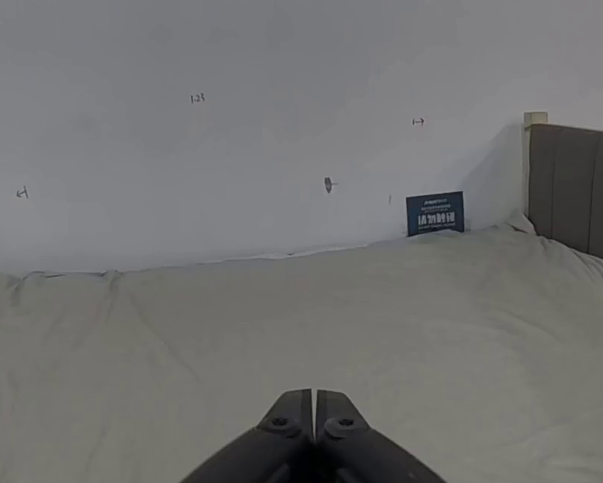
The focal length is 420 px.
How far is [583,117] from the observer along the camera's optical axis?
1126mm

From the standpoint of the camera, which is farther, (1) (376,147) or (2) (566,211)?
(1) (376,147)

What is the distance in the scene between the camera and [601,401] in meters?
0.438

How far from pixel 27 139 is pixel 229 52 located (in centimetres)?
70.3

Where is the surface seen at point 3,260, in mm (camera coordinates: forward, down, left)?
(1255, 84, 1042)

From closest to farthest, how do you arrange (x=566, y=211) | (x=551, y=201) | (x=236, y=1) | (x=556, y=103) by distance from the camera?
(x=566, y=211), (x=551, y=201), (x=236, y=1), (x=556, y=103)

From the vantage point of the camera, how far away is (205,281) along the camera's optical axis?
103.9 centimetres

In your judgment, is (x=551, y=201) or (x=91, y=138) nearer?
(x=551, y=201)

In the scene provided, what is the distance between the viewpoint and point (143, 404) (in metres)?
0.589

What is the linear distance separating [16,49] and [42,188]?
455 millimetres

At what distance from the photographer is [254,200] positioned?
3.938 ft

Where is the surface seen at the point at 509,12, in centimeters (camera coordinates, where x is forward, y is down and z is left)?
(103.6, -67.5, -61.6)

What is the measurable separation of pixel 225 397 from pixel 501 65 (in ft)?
3.726

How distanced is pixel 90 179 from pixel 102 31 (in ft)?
1.450

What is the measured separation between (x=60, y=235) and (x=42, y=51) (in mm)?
577

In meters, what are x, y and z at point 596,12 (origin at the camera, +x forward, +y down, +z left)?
(1.020, -0.734, -0.961)

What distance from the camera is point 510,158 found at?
46.03 inches

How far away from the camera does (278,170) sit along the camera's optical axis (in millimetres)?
1177

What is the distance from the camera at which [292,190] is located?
1194 millimetres

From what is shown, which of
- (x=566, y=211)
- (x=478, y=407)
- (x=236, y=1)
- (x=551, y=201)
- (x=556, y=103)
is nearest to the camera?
(x=478, y=407)

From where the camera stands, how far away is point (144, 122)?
44.57 inches

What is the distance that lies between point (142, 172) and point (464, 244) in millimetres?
925

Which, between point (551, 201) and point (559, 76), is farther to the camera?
point (559, 76)
